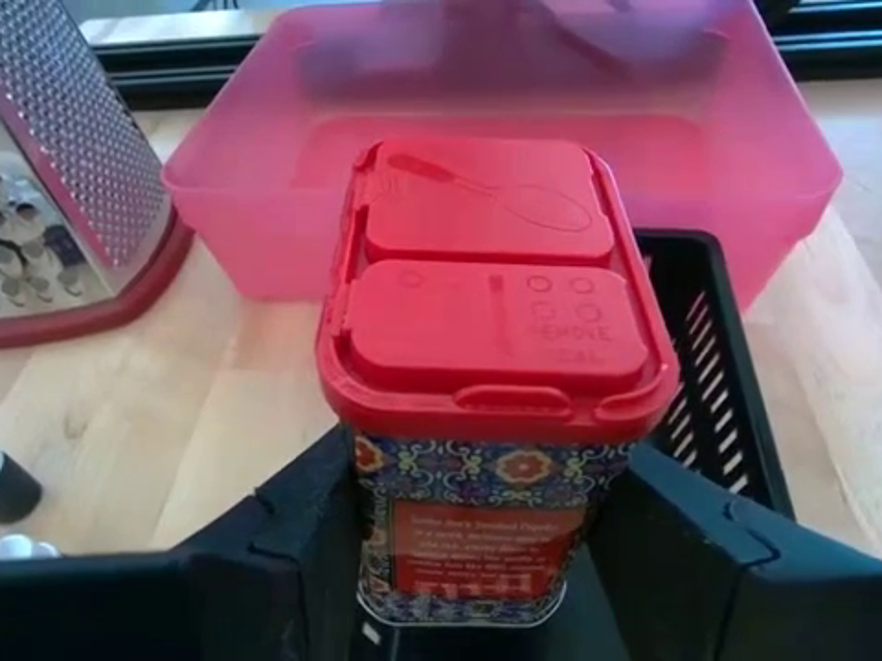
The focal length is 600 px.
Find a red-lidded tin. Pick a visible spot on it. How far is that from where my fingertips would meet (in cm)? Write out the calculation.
Where the fingertips would meet: at (473, 440), depth ≈ 11.0 cm
Red-lidded tin: at (497, 355), depth ≈ 6.8 cm
Ahead = object depth − fingertip depth = 6.8 − 11.0 = -4.2 cm
Right of the fingertips ≈ -0.1 cm
Down from the fingertips ≈ -1.7 cm
Distance = √(ahead² + right² + down²) = √((-4.2)² + (-0.1)² + (-1.7)²) = 4.5 cm
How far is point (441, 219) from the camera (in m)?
0.083
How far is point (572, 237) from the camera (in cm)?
8.1
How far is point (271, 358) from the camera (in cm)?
25.5
